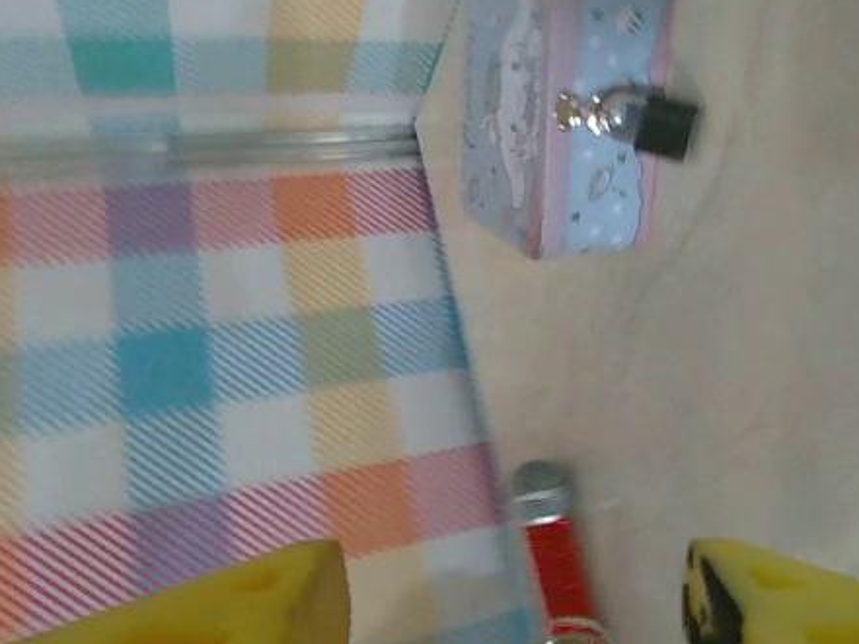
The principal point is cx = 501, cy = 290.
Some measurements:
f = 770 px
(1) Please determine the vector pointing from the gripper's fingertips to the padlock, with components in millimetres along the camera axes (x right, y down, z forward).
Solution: 85, -123, 312
